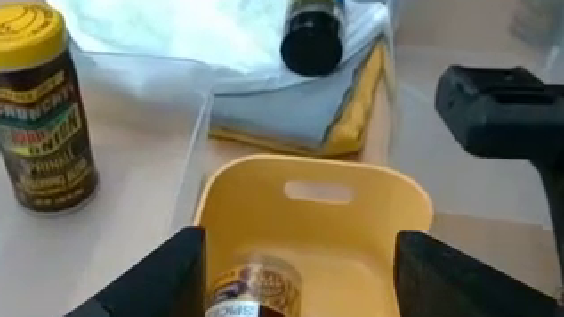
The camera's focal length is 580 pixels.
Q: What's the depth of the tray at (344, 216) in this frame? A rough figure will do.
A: 30 cm.
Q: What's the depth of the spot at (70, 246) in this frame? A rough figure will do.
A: 31 cm.
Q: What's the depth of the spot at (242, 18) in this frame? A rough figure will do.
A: 47 cm.
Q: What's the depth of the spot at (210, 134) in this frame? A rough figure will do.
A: 38 cm.
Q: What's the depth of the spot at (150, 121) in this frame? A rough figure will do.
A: 38 cm.
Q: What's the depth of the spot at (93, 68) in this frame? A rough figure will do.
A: 35 cm.
